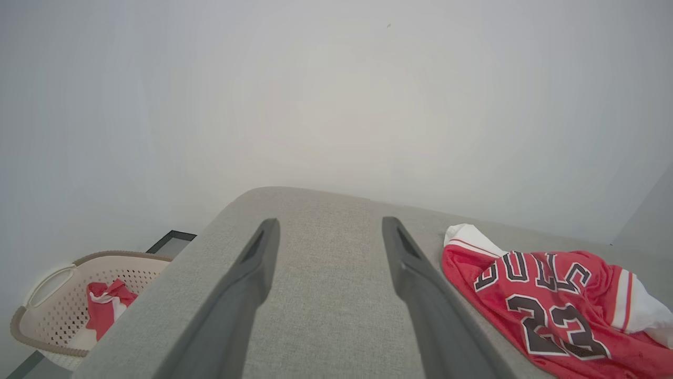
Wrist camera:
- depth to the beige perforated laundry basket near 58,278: 51 centimetres
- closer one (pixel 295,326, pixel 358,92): pixel 295,326
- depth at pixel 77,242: 55 centimetres
